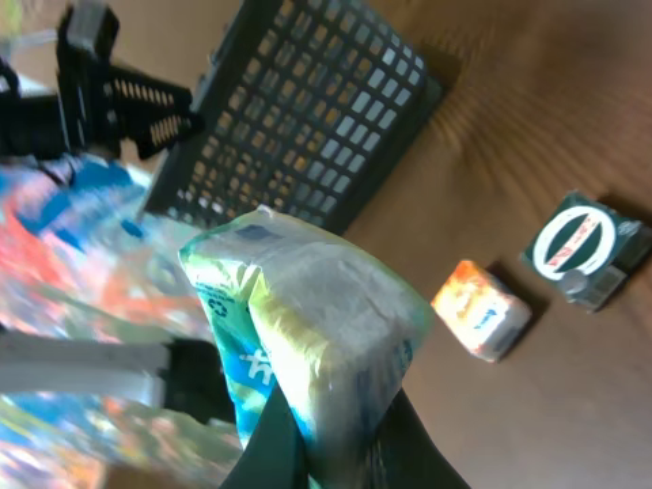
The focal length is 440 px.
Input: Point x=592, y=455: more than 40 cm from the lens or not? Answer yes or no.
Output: no
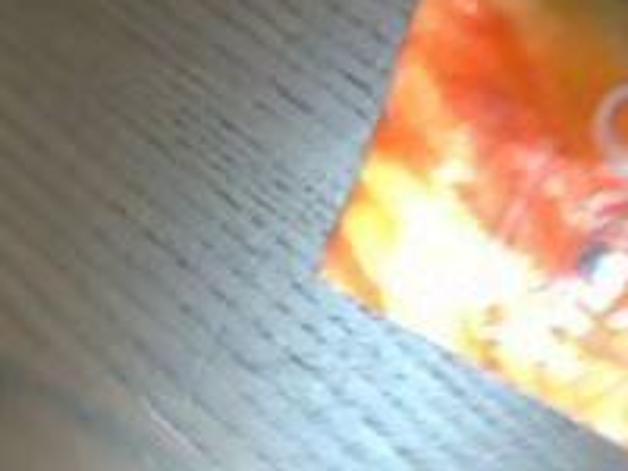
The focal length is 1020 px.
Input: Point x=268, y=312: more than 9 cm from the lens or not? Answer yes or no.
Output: yes
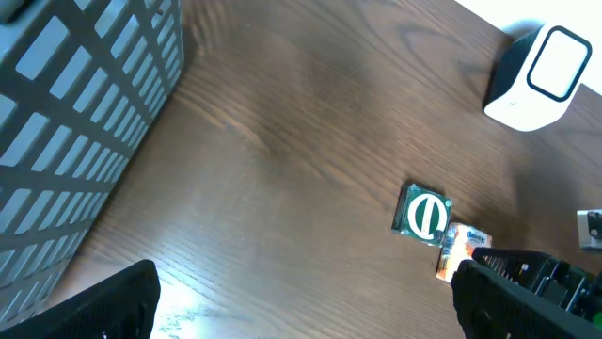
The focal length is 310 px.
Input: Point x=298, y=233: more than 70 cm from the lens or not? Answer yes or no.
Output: no
